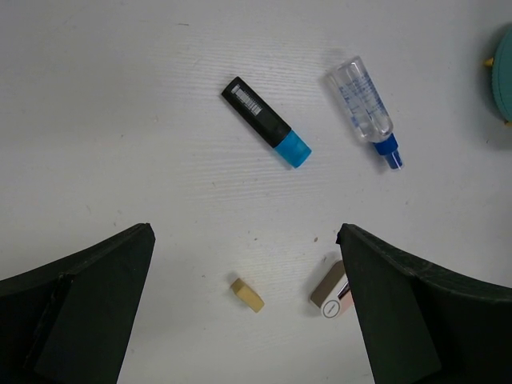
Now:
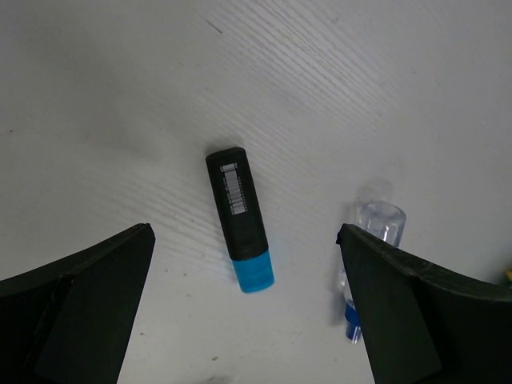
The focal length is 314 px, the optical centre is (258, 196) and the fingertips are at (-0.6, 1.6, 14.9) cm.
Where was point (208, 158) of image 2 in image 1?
[222, 93]
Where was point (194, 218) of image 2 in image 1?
[237, 136]
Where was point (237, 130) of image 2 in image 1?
[228, 70]
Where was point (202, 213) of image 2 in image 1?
[238, 129]
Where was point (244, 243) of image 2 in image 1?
[274, 129]
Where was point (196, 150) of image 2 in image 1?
[213, 92]
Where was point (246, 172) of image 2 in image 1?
[246, 86]
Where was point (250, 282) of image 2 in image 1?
[295, 156]
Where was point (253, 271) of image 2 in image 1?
[292, 146]
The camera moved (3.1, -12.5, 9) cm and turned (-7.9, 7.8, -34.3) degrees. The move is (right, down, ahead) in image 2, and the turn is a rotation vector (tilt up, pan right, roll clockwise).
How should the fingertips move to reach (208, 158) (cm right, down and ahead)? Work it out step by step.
In image 1: (222, 93)
Lens distortion: small
Corrected for the turn = (222, 93) rotated by (7.9, -7.8, 34.3) degrees = (260, 28)
Parallax in y = 28 - 158 = -130 px
Pixels from centre = 28 - 196 = -168 px
Depth = (focal length · move down - pixels from centre · move ahead) / parallax = (314 · (-12.5) - (-168) · 9) / (-130) = (-3925 - (-1512)) / (-130) = -2413 / (-130) = 18.6 cm
Right of the camera = (x - centre x) · depth / focal length = (208 - 258) · 18.6 / 314 = -3.0 cm
Down from the camera = (y - centre y) · depth / focal length = (158 - 196) · 18.6 / 314 = -2.3 cm
Offset = (right, down, depth) - fingertips = (-3.0, -2.3, 18.6) - (-0.6, 1.6, 14.9) = (-2.4, -3.9, 3.7) cm
If I closed now, would that point be between the fingertips? no
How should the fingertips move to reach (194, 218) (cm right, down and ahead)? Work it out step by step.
In image 1: (237, 136)
Lens distortion: small
Corrected for the turn = (237, 136) rotated by (7.9, -7.8, 34.3) degrees = (247, 77)
Parallax in y = 77 - 218 = -141 px
Pixels from centre = 77 - 196 = -119 px
Depth = (focal length · move down - pixels from centre · move ahead) / parallax = (314 · (-12.5) - (-119) · 9) / (-141) = (-3925 - (-1071)) / (-141) = -2854 / (-141) = 20.2 cm
Right of the camera = (x - centre x) · depth / focal length = (194 - 258) · 20.2 / 314 = -4.1 cm
Down from the camera = (y - centre y) · depth / focal length = (218 - 196) · 20.2 / 314 = 1.4 cm
Offset = (right, down, depth) - fingertips = (-4.1, 1.4, 20.2) - (-0.6, 1.6, 14.9) = (-3.5, -0.2, 5.3) cm
If I closed now, would that point be between the fingertips? no
